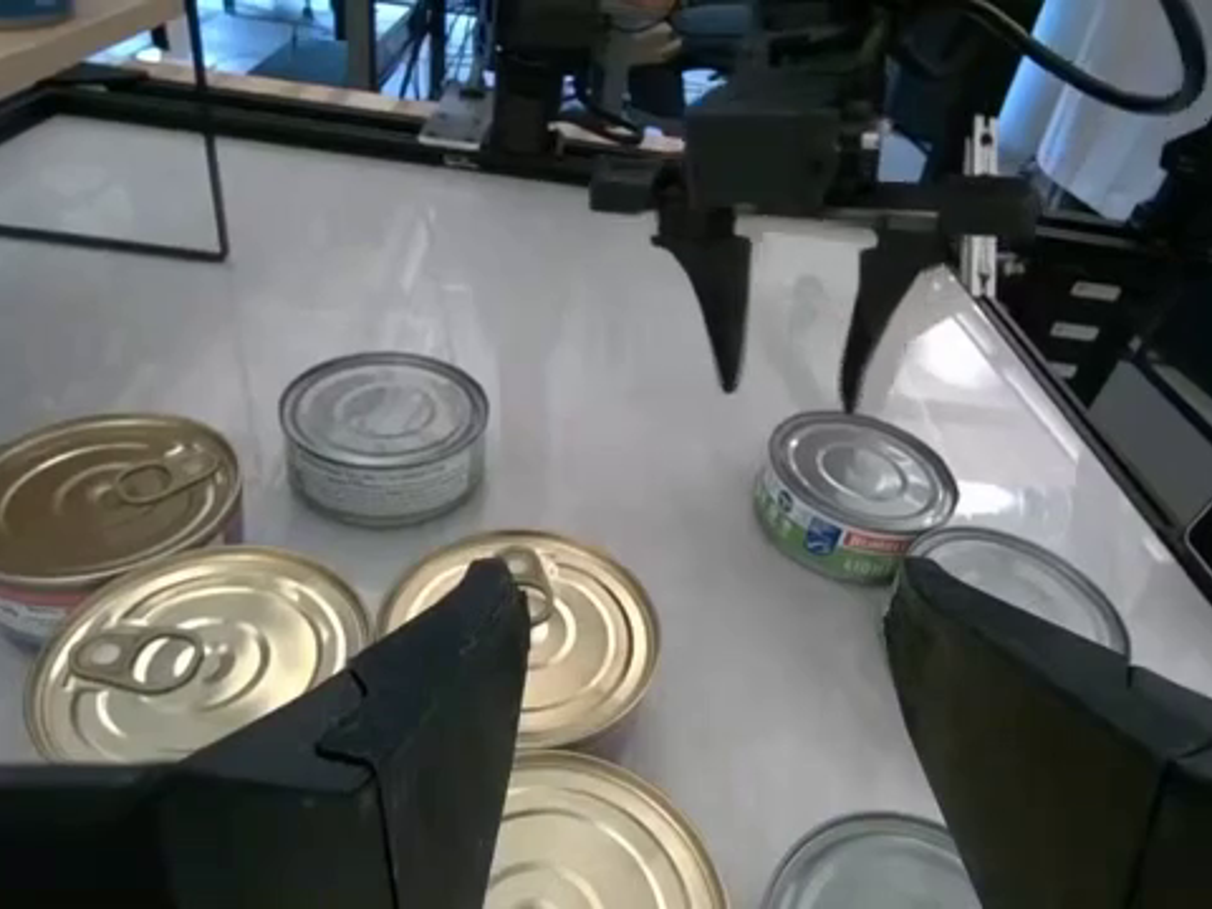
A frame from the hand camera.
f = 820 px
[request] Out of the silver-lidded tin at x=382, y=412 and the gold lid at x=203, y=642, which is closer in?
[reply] gold lid
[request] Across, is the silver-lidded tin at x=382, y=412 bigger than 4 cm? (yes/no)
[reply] yes
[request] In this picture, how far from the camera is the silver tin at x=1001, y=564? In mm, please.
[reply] 328
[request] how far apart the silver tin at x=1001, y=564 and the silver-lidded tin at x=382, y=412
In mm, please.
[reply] 262
